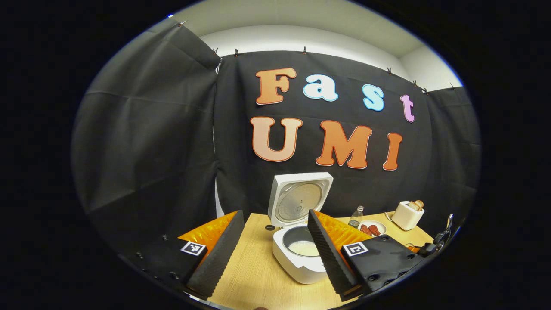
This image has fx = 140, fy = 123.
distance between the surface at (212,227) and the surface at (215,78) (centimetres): 112
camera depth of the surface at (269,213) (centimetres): 45
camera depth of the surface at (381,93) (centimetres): 68
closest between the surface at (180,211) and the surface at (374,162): surface at (180,211)
